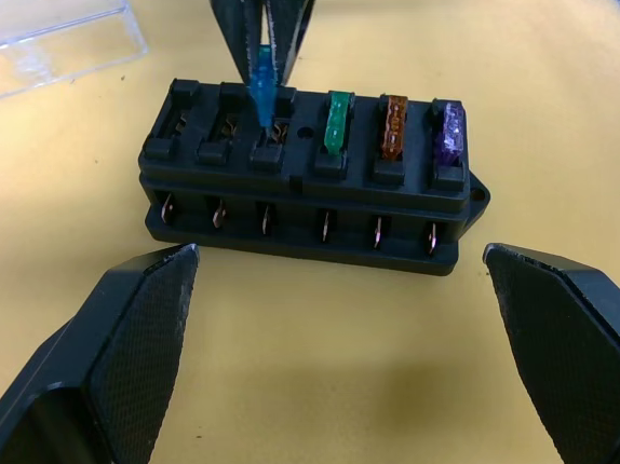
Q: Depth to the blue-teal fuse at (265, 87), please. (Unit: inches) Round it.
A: 4 inches or so.
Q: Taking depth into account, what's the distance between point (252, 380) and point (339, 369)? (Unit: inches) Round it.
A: Best guess: 1 inch.
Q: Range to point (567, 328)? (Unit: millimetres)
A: About 71 millimetres from the camera.
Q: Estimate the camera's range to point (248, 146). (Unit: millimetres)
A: I'd estimate 118 millimetres.
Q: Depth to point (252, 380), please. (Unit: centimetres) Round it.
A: Depth: 12 centimetres.
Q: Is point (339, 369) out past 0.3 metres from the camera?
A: No
